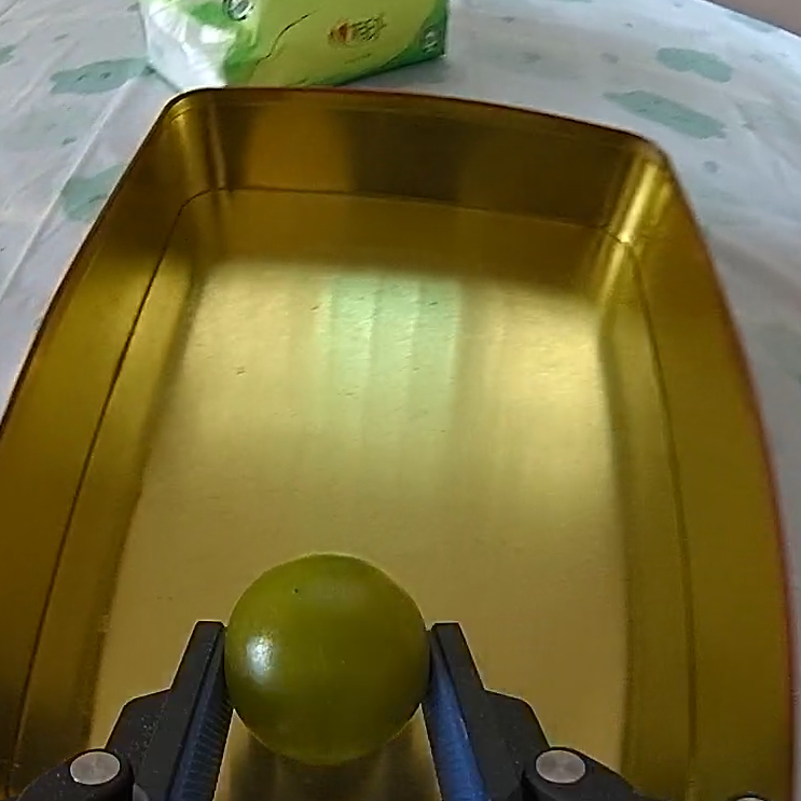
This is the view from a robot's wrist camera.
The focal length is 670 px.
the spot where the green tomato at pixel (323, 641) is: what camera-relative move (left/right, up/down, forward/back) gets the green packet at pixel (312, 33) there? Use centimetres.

right: 0.7 centimeters; down: 22.2 centimeters; back: 14.8 centimeters

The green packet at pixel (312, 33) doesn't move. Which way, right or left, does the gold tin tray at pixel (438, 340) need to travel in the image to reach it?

left

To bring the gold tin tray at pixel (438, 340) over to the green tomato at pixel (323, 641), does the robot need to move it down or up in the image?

down

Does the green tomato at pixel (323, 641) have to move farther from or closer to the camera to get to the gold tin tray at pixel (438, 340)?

farther

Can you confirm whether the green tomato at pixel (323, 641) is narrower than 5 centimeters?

yes

